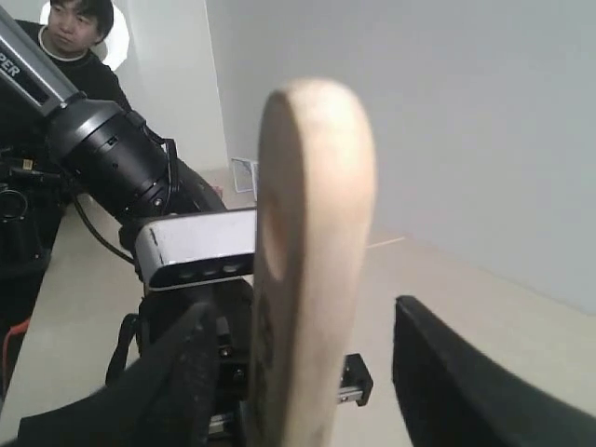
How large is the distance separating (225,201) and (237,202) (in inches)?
1.83

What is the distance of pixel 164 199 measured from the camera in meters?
0.33

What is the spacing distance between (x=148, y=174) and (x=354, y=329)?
1.323 ft

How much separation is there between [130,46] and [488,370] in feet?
5.87

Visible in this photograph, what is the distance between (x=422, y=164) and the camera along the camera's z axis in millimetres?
838

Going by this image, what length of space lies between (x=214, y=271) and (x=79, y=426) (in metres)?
0.16

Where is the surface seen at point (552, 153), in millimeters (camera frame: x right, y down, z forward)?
(333, -69, 603)

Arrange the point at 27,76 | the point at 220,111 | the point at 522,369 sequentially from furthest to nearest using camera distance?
the point at 220,111 > the point at 522,369 > the point at 27,76

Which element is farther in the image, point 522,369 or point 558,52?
point 558,52

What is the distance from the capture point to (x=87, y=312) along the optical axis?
0.78 meters

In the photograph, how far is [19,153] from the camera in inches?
41.61

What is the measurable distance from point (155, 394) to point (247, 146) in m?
1.61

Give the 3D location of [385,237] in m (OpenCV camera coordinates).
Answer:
(0.187, 0.066, 0.971)

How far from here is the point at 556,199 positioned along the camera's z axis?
0.61 m

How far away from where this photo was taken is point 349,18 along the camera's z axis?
948mm

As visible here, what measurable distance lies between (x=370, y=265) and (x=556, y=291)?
30.0 centimetres

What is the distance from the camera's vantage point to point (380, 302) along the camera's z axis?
697 mm

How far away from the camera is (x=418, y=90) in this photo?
0.81 m

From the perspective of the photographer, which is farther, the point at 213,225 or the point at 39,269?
the point at 39,269

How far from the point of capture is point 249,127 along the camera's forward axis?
1607 millimetres

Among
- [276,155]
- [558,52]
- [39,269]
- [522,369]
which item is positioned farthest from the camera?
[39,269]

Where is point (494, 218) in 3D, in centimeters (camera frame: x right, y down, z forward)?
(30.6, 1.9, 71.3)

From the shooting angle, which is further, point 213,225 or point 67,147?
point 67,147
